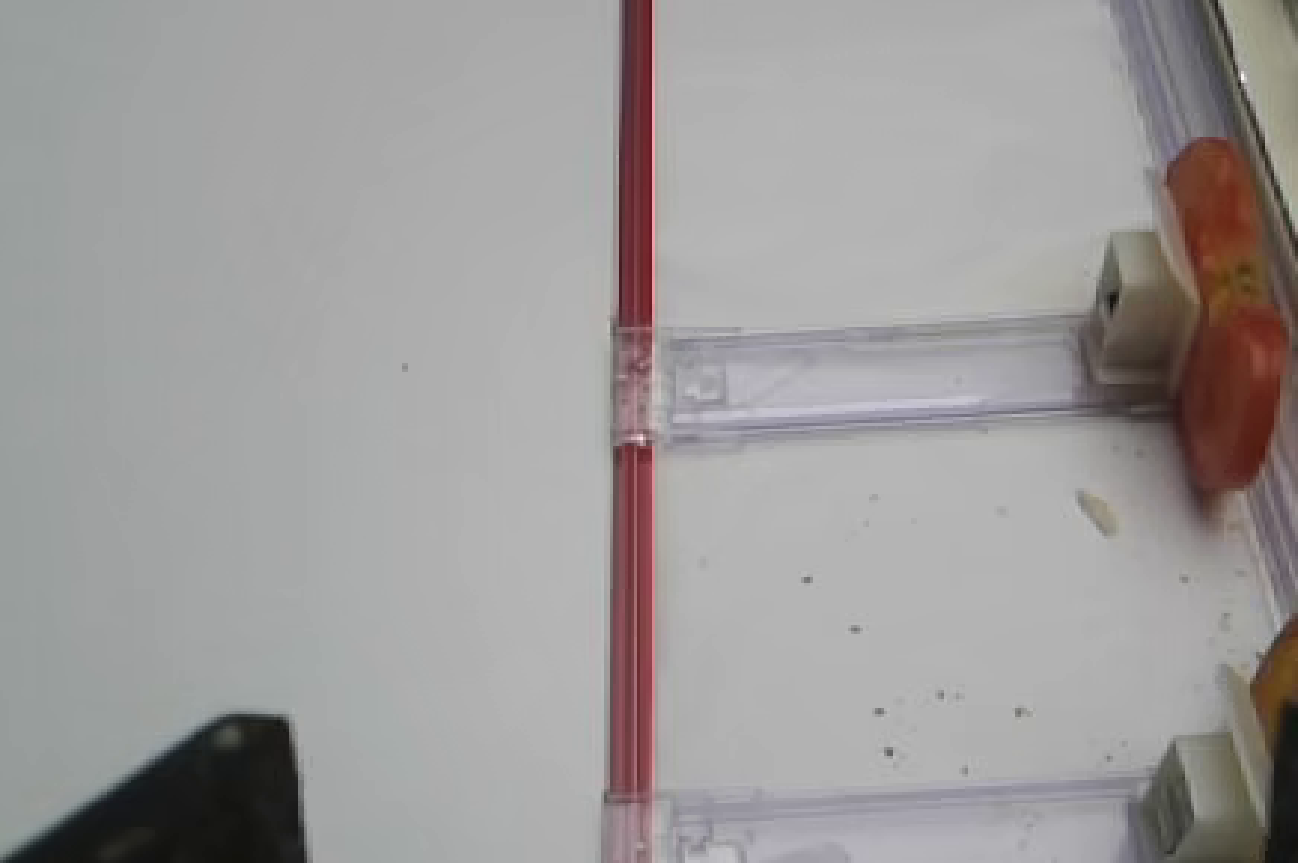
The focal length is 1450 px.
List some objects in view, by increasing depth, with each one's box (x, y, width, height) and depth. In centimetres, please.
tomato slice: [1176, 307, 113, 187]; 35.5 cm
tomato slice: [1167, 137, 104, 184]; 37.2 cm
white plastic block: [1090, 232, 110, 164]; 37.5 cm
clear plastic rail: [616, 298, 548, 148]; 41.0 cm

